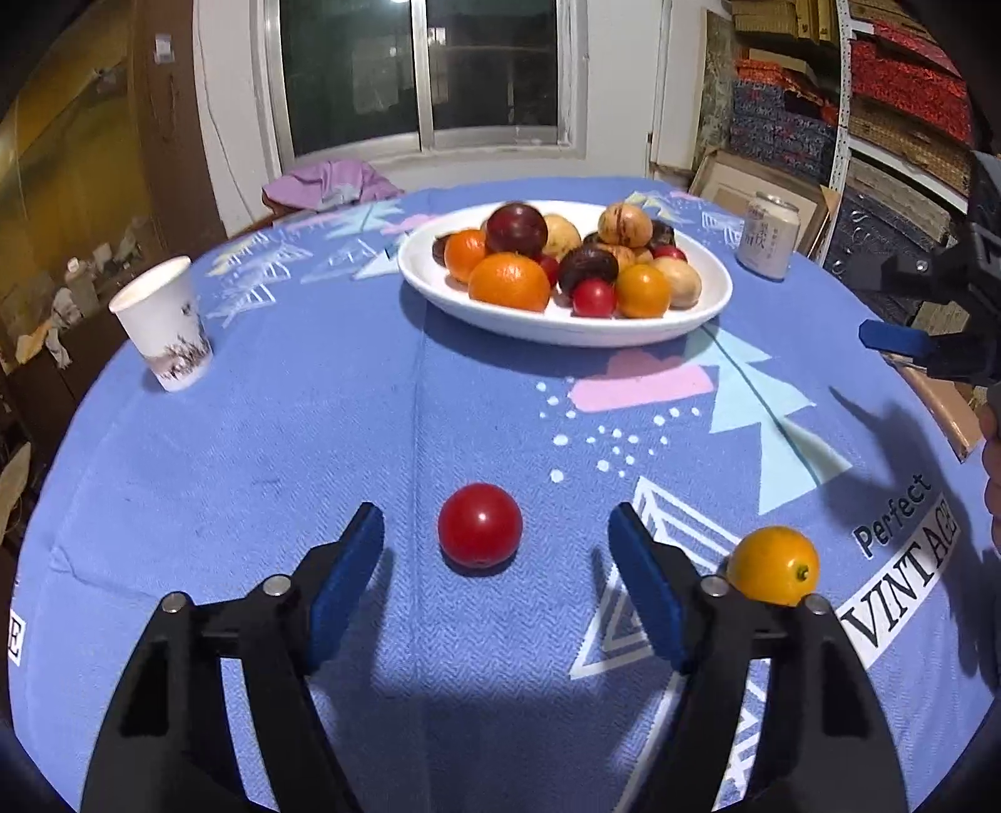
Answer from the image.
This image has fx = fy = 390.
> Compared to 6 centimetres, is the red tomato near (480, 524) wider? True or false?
False.
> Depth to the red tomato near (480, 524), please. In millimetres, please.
Roughly 119 millimetres from the viewpoint.
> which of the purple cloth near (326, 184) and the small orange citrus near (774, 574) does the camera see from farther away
Probably the purple cloth.
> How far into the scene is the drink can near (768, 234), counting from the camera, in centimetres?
It's 29.6 centimetres away.
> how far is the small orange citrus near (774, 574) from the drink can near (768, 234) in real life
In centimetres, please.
approx 36.9 centimetres
